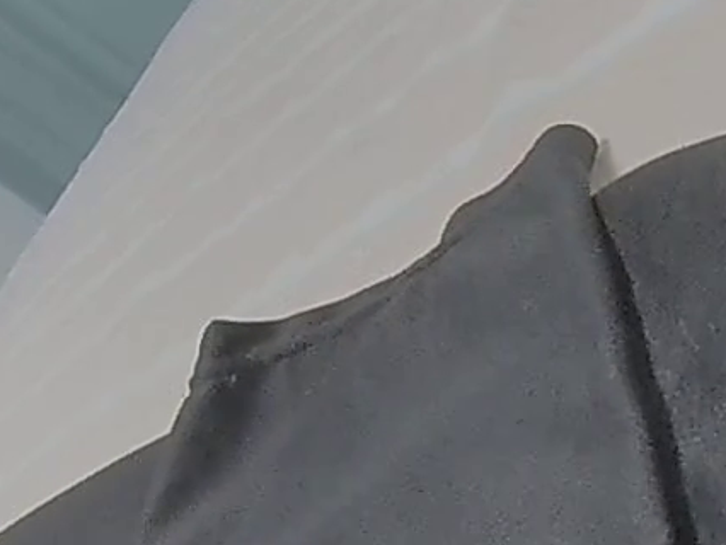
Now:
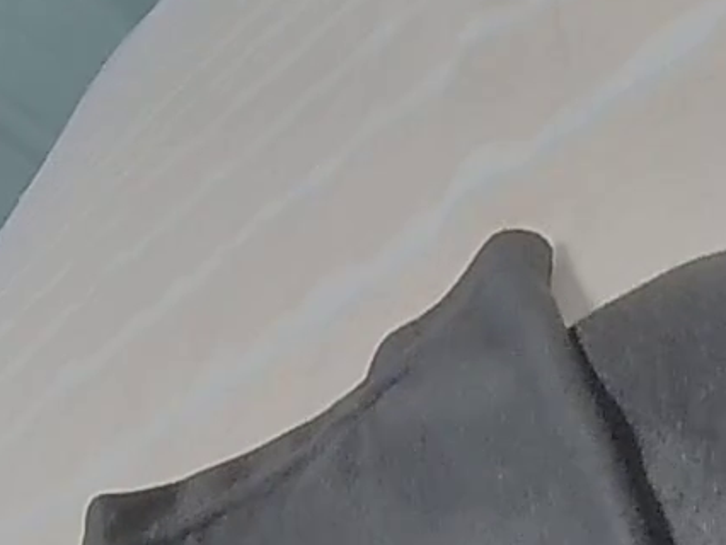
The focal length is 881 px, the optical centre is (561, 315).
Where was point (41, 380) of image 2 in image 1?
[125, 289]
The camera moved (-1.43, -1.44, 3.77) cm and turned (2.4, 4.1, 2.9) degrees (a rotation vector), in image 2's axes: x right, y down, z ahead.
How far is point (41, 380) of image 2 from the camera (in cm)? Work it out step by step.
In image 1: (125, 289)
Lens distortion: too large to triangulate
Depth by eye ~ 38.7 cm
